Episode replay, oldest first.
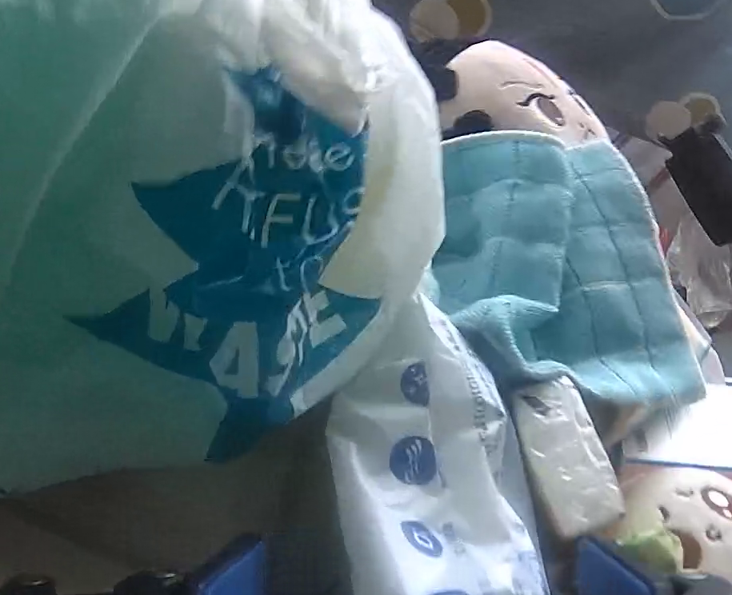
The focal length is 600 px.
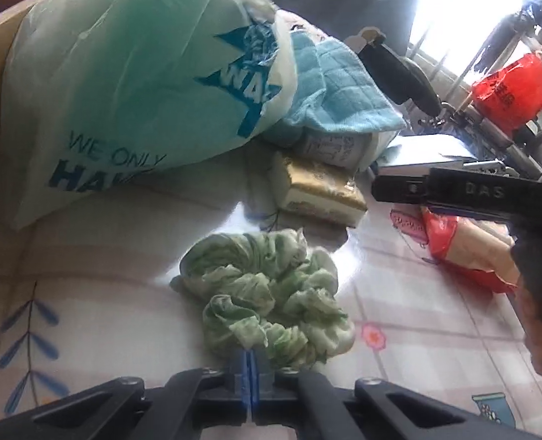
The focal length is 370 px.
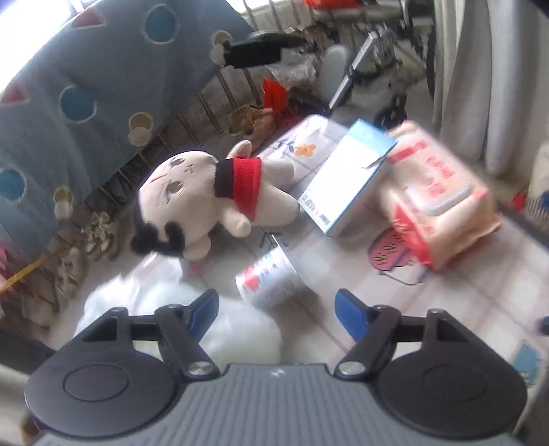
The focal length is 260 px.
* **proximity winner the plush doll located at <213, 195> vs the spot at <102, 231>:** the plush doll located at <213, 195>
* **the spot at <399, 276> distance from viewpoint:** 25.0 centimetres
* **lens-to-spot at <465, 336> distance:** 6.4 centimetres
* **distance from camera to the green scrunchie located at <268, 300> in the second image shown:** 16.3 centimetres
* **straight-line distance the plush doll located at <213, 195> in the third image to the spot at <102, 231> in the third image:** 106.9 centimetres
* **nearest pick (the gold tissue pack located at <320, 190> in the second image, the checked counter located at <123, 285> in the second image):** the checked counter
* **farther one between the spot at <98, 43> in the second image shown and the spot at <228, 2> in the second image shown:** the spot at <228, 2> in the second image shown
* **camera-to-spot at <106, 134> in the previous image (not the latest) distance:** 17.3 centimetres
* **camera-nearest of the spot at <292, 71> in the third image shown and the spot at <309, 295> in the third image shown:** the spot at <309, 295> in the third image shown
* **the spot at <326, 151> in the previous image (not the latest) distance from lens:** 34.2 centimetres
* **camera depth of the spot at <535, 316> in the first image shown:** 20.8 centimetres
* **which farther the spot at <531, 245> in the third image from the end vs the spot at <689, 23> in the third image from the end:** the spot at <689, 23> in the third image from the end
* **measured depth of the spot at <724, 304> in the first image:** 119.6 centimetres
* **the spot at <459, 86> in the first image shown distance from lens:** 29.7 centimetres
